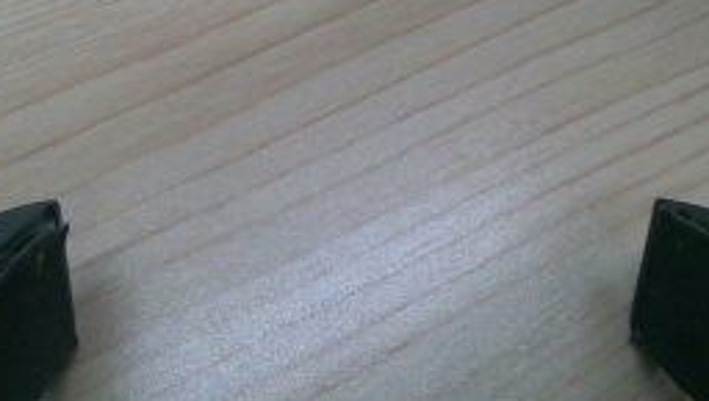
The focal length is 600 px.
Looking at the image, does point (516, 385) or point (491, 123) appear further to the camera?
point (491, 123)

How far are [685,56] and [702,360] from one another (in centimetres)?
8.0

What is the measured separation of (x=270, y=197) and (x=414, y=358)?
39mm

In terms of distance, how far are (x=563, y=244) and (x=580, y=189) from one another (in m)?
0.01

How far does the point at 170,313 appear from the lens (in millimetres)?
103

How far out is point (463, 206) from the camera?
0.12 metres

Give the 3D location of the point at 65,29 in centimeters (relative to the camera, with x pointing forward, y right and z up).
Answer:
(12.5, -6.4, 3.8)

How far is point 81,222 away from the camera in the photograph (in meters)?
0.11

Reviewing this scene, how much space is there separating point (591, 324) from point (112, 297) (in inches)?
3.32

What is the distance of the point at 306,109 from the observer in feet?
0.40

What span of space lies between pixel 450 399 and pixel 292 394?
2.6cm

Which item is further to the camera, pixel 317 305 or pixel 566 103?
pixel 566 103

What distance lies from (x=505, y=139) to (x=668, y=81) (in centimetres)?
3.9

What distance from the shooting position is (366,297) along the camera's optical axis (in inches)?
4.25

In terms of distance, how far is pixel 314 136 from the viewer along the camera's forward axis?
12.0 cm

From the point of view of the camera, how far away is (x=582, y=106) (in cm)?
12.9

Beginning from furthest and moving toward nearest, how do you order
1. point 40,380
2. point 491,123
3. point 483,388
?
point 491,123 → point 483,388 → point 40,380

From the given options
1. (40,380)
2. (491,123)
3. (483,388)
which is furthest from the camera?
(491,123)

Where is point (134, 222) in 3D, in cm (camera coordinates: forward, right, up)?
(10.9, -4.1, -0.4)

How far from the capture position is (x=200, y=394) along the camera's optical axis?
0.10 meters

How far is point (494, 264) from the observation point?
113mm

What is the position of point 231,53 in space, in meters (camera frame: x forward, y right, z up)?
(0.127, -0.027, 0.032)

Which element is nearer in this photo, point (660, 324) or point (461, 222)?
point (660, 324)
